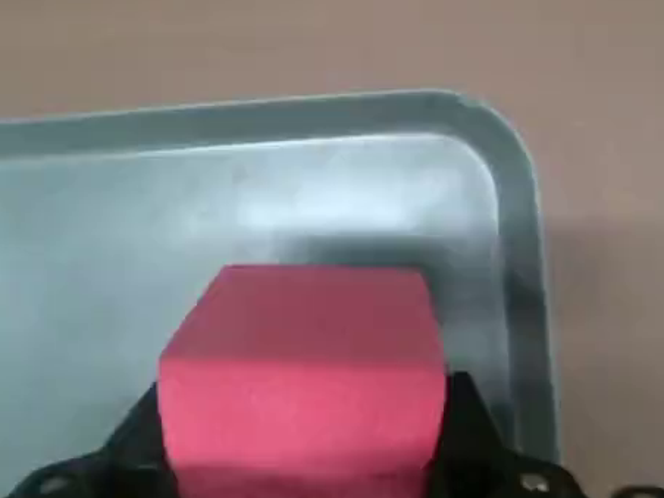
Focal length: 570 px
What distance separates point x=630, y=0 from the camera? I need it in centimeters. Roughly 18.2cm.
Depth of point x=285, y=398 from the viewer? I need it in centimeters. It's roughly 10.6cm from the lens.
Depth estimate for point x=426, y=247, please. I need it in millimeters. 187mm or so.
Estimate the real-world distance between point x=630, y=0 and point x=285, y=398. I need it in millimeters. Looks like 173mm.
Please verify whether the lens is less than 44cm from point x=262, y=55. yes
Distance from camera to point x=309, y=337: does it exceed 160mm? no
